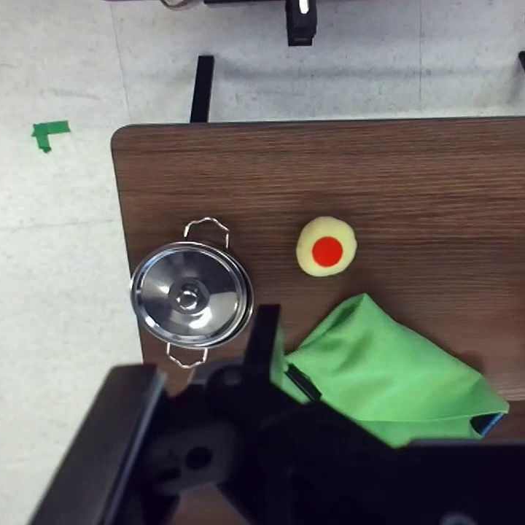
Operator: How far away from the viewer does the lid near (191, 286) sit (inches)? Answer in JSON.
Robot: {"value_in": 17.4}
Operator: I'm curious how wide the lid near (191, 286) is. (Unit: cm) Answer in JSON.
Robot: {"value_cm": 9.8}
